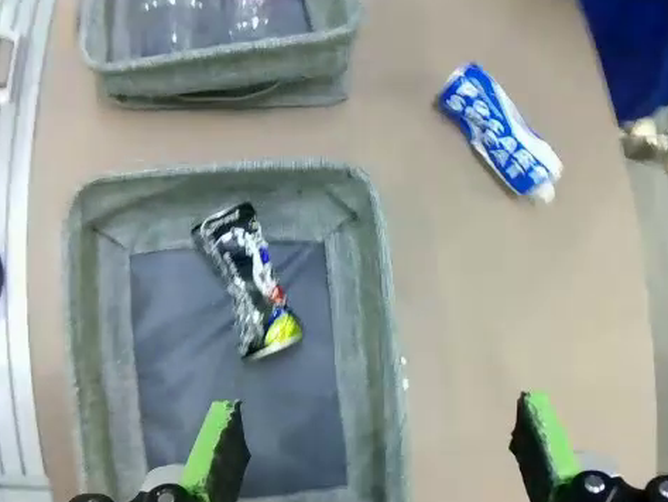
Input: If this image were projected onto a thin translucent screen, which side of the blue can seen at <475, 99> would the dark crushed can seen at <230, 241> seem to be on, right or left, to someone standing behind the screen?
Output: right
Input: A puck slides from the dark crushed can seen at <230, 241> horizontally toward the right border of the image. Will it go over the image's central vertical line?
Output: yes
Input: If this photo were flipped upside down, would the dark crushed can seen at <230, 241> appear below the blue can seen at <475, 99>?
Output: no
